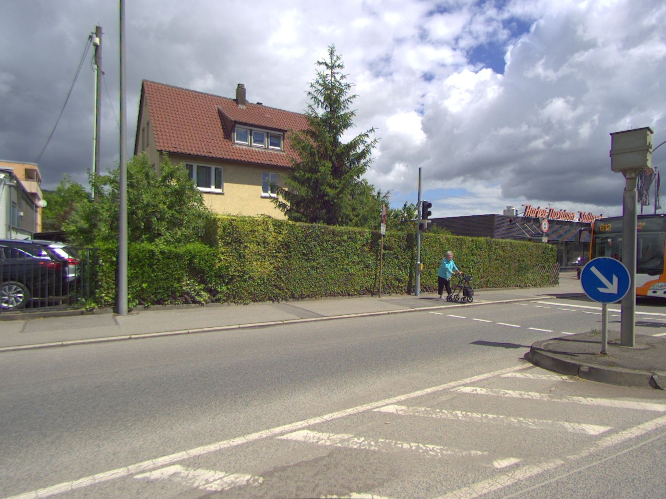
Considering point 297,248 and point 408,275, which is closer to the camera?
point 297,248

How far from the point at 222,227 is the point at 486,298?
8.44 meters

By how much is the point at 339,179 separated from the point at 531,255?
32.1 feet

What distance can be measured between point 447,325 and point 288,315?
3441 millimetres

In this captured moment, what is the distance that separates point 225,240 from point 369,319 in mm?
4172

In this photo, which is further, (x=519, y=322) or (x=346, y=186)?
(x=346, y=186)

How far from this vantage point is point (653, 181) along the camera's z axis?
31.4m

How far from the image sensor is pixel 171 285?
9.71 metres

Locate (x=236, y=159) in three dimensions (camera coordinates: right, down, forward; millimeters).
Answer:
(-5596, -4993, 23666)

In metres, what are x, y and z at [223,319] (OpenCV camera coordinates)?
(-2.25, 1.39, 8.41)

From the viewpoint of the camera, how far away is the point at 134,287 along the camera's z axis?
9.21 meters

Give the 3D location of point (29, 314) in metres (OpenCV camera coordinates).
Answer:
(-6.04, 1.24, 8.10)

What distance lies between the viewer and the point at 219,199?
921 inches

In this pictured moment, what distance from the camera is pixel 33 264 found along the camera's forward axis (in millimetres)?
8815

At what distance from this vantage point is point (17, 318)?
7.95 meters

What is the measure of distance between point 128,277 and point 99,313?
95 centimetres

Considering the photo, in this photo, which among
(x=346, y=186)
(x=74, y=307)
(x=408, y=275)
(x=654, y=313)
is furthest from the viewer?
(x=346, y=186)

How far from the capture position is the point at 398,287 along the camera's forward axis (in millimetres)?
13953

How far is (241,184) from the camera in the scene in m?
24.1

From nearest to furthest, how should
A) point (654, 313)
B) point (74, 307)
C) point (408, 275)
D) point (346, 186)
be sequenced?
point (74, 307) → point (654, 313) → point (408, 275) → point (346, 186)

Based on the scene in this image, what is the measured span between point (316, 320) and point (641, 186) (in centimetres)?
3090

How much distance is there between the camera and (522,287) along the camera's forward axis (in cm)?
1701

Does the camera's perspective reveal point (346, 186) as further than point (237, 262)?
Yes
